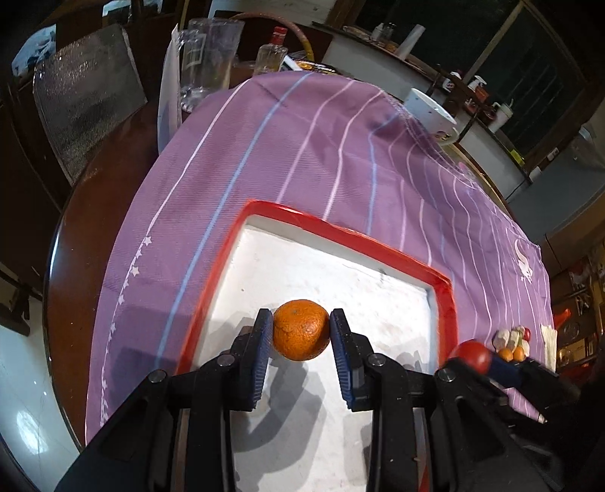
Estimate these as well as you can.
How far from the camera would you say the point at (375, 206) is (inches)? Leave out the unit.
=> 8.6
camera to the point at (222, 217) longer than camera to the point at (182, 319)? Write 1 for yes and 0 for no.
=> 1
What's the additional depth of the point at (413, 70) compared with the point at (361, 120) (inches)? Leave out the unit.
=> 26.3
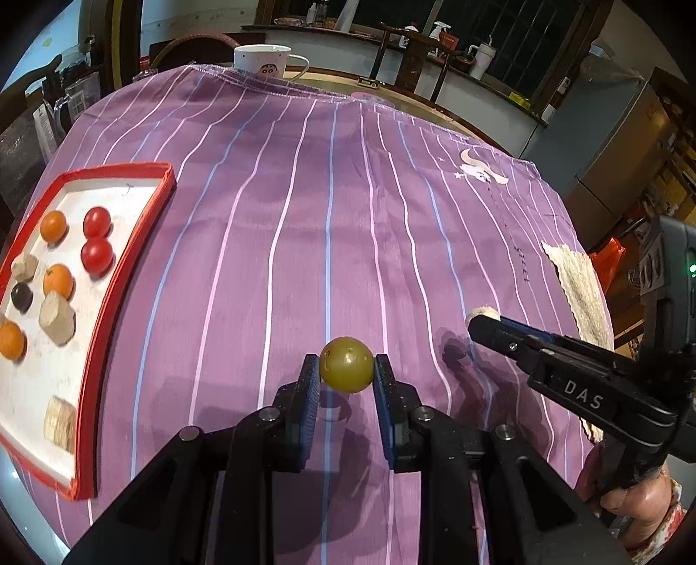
How far from the camera would you say the point at (290, 162) is (inches)? Leave out the unit.
=> 11.1
camera to the point at (482, 198) longer than camera to the point at (484, 327)? Write 1 for yes and 0 for no.
=> 1
What's the additional depth of the point at (523, 95) compared with the point at (354, 204) (inches)? Leave out the unit.
=> 34.0
